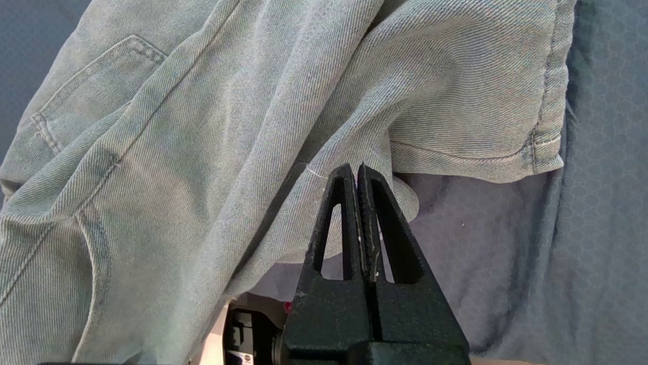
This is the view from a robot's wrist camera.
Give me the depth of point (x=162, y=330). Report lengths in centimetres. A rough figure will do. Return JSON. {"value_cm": 26}
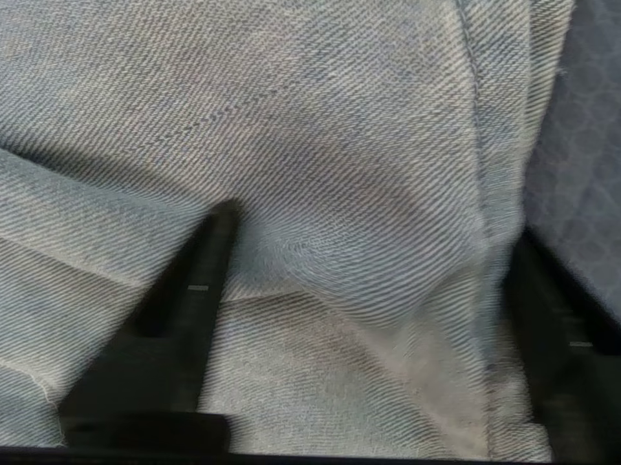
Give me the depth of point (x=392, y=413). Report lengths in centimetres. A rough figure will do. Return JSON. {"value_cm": 12}
